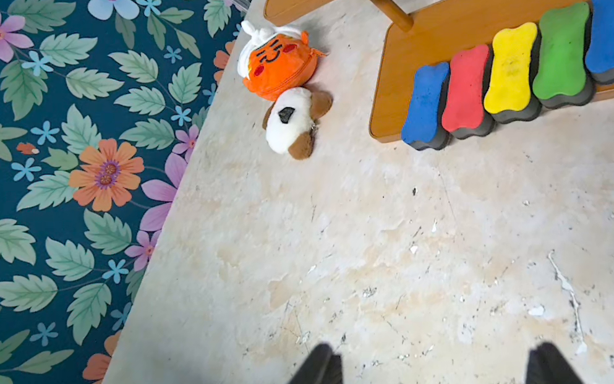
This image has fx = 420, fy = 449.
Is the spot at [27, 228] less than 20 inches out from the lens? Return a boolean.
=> False
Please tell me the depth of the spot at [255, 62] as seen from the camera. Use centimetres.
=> 53.3 centimetres
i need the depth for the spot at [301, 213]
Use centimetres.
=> 46.5 centimetres
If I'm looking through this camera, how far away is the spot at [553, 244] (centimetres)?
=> 24.3 centimetres
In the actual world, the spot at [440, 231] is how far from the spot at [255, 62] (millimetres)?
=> 327 millimetres
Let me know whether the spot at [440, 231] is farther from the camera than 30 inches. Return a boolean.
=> False
